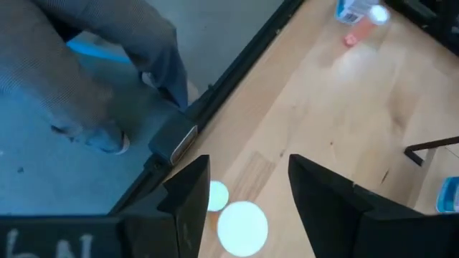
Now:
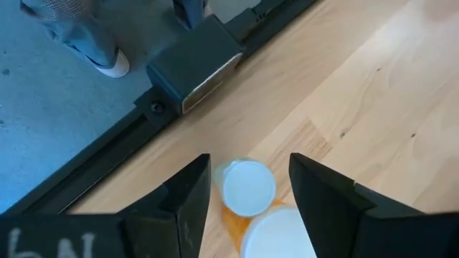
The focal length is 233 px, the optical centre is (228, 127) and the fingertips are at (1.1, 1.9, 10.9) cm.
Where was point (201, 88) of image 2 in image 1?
[179, 148]
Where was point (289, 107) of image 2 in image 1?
[240, 146]
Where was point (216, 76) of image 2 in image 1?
[186, 140]
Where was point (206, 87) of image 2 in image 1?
[182, 147]
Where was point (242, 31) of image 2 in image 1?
[196, 113]
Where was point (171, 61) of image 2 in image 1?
[159, 140]
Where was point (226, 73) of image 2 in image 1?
[192, 136]
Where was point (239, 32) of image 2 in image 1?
[193, 114]
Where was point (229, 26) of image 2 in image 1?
[188, 112]
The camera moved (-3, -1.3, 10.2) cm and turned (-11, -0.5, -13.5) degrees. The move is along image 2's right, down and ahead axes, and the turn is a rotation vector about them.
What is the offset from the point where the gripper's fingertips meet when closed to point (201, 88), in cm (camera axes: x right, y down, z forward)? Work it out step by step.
In image 1: (179, 148)
Lens distortion: small
Without the rotation = (179, 148) rotated by (11, 0.5, 13.5) degrees = (183, 92)
Disparity in x = 183 - 201 = -18 px
Pixels from centre = 183 - 228 = -45 px
Depth = (focal length * move right - pixels from centre * move ahead) / disparity = (233 * (-3) - (-45) * 10.2) / (-18) = (-699 - (-459)) / (-18) = -240 / (-18) = 13.3 cm
Right of the camera = (x - centre x) * depth / focal length = (201 - 228) * 13.3 / 233 = -1.5 cm
Down from the camera = (y - centre y) * depth / focal length = (88 - 127) * 13.3 / 233 = -2.2 cm
From the fingertips = (right, down, depth) - fingertips = (-1.5, -2.2, 13.3) - (1.1, 1.9, 10.9) = (-2.6, -4.1, 2.4) cm
Would closing now pinch that exact spot? no
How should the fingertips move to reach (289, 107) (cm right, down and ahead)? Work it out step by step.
In image 1: (240, 146)
Lens distortion: small
Without the rotation = (240, 146) rotated by (11, 0.5, 13.5) degrees = (243, 104)
Disparity in x = 243 - 289 = -46 px
Pixels from centre = 243 - 228 = 15 px
Depth = (focal length * move right - pixels from centre * move ahead) / disparity = (233 * (-3) - 15 * 10.2) / (-46) = (-699 - 153) / (-46) = -852 / (-46) = 18.5 cm
Right of the camera = (x - centre x) * depth / focal length = (289 - 228) * 18.5 / 233 = 4.8 cm
Down from the camera = (y - centre y) * depth / focal length = (107 - 127) * 18.5 / 233 = -1.6 cm
From the fingertips = (right, down, depth) - fingertips = (4.8, -1.6, 18.5) - (1.1, 1.9, 10.9) = (3.7, -3.5, 7.6) cm
Would closing now pinch that exact spot? no
